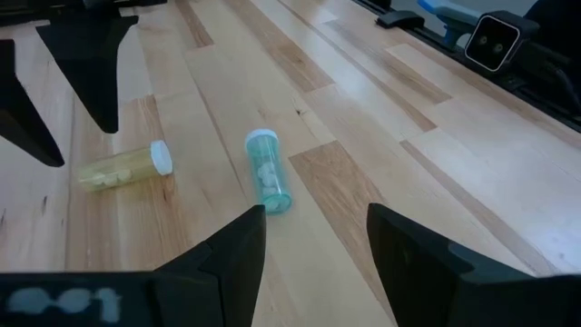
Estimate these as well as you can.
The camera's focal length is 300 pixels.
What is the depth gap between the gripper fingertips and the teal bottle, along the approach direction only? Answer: Approx. 0.094 metres
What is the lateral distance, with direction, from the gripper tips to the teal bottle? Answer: Left 0.027 metres
